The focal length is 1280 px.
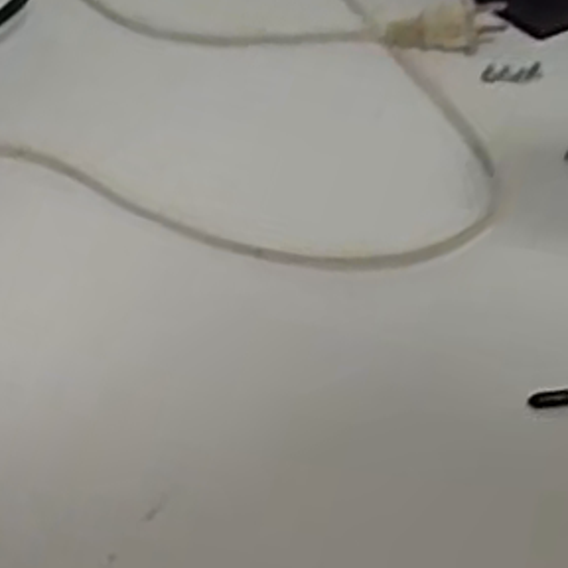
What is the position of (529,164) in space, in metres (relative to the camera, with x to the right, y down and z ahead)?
(0.106, -0.052, 0.560)

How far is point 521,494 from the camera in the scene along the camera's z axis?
422mm

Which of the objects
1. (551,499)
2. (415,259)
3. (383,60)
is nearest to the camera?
(551,499)

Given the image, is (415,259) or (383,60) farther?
(383,60)

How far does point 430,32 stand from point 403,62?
2.8cm

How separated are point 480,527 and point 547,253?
142mm

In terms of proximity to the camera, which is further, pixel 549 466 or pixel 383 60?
pixel 383 60

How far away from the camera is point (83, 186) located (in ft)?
1.749

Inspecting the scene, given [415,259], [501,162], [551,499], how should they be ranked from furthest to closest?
[501,162] > [415,259] > [551,499]

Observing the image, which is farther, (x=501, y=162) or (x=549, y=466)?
(x=501, y=162)

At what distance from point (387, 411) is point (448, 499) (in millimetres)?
42

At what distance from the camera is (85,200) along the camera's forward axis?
52.8 cm

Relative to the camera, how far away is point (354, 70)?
0.613m

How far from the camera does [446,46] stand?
0.628 m

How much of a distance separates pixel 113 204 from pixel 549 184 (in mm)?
185

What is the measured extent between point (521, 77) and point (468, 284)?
15.4 centimetres

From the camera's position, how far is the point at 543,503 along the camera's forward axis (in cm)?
41.9

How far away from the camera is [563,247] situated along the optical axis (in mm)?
525

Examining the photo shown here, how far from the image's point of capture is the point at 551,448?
437mm

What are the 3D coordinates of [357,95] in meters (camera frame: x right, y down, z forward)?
(0.035, -0.089, 0.603)

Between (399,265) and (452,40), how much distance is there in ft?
0.579

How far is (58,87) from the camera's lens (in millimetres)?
618

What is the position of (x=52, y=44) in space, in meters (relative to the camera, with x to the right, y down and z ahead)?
(-0.115, -0.119, 0.628)
